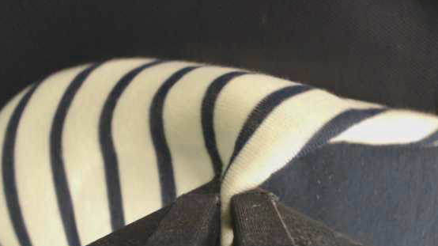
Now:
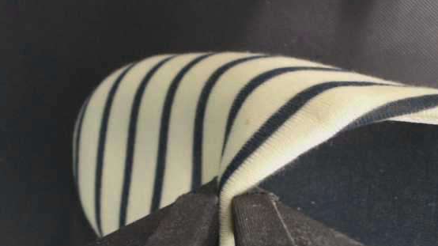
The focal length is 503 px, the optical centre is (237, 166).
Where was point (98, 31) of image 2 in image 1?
out of view
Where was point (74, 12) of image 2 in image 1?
out of view
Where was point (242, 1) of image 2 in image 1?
out of view
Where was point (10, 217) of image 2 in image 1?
out of view
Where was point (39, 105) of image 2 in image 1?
out of view
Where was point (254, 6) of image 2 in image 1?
out of view
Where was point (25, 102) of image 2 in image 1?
out of view
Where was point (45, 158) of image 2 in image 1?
out of view
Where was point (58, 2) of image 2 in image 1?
out of view
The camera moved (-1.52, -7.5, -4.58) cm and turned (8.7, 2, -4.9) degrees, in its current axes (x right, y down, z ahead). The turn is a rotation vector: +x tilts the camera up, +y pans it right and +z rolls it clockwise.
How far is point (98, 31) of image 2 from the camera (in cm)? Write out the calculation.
In image 1: out of view, so can't triangulate
Depth by eye ~ 22.1 cm
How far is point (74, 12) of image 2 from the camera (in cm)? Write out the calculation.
In image 1: out of view, so can't triangulate
Depth by eye ~ 22.0 cm
